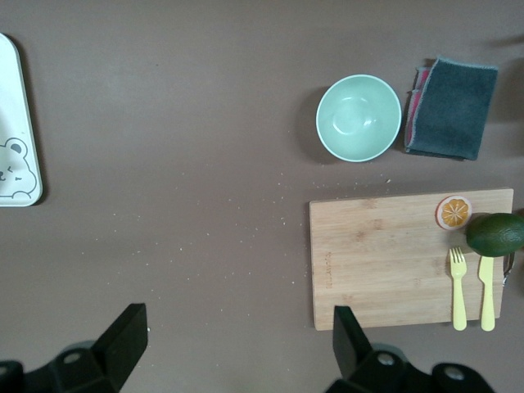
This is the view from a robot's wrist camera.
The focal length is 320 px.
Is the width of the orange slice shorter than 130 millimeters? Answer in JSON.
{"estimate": true}
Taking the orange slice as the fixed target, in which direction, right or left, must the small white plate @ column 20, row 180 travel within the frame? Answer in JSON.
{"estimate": "right"}
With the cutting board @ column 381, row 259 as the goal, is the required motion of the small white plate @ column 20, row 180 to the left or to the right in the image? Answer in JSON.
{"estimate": "right"}
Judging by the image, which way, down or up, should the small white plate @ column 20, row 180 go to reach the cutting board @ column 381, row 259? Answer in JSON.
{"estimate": "down"}
